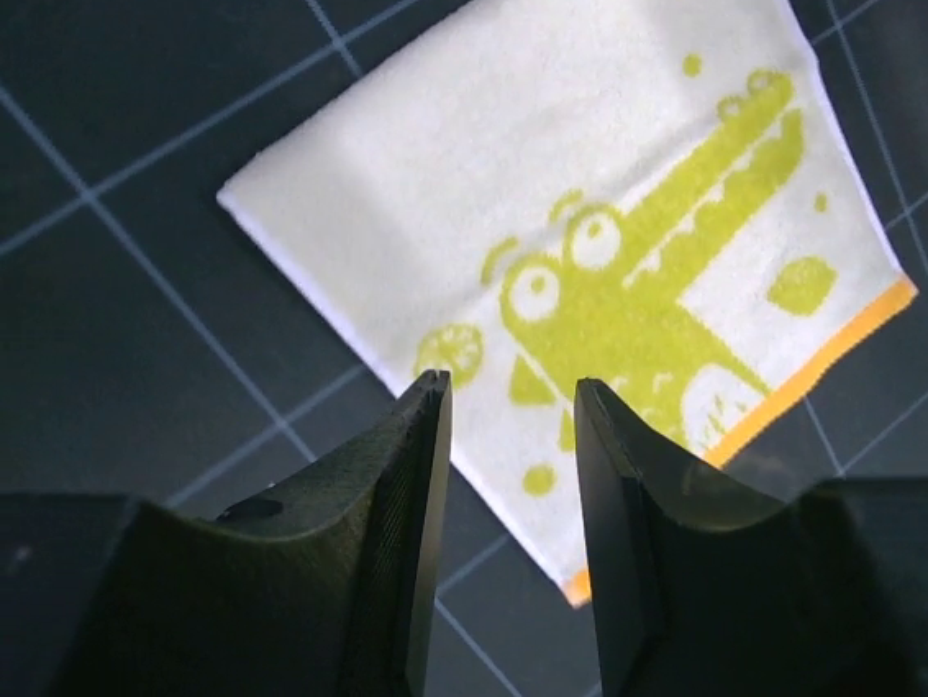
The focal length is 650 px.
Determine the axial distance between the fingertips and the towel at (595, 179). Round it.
Approx. 14 cm
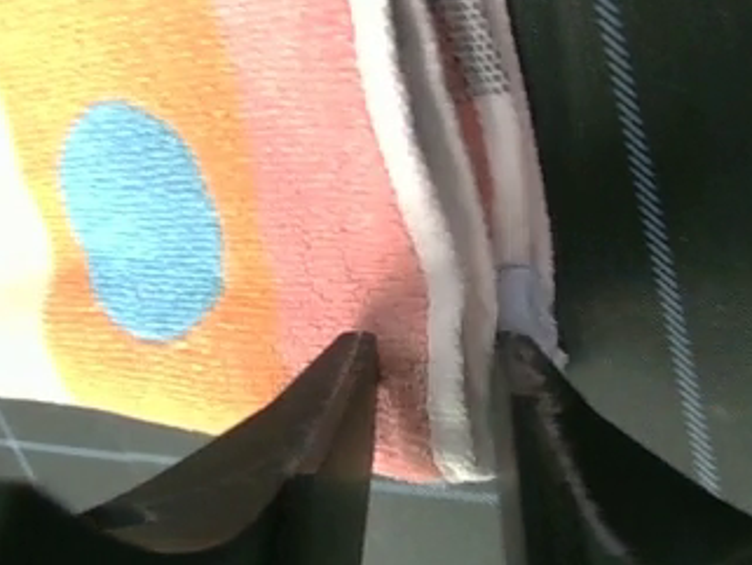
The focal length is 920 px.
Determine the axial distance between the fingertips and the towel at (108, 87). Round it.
Approx. 4 cm
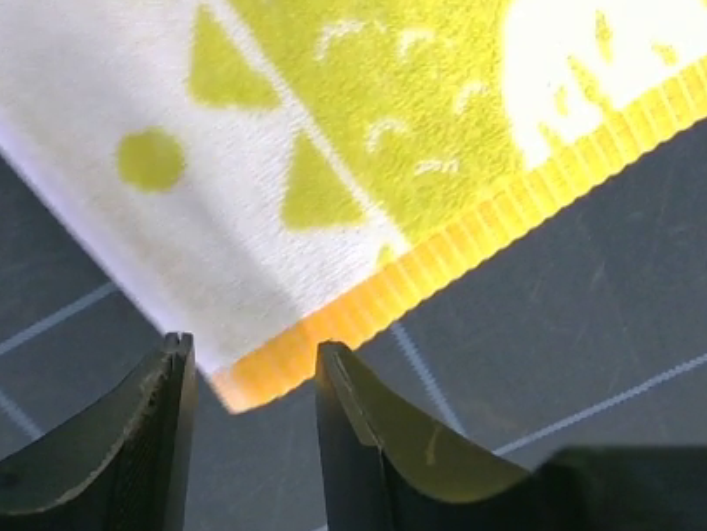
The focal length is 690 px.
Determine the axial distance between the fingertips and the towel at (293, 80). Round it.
Approx. 4 cm
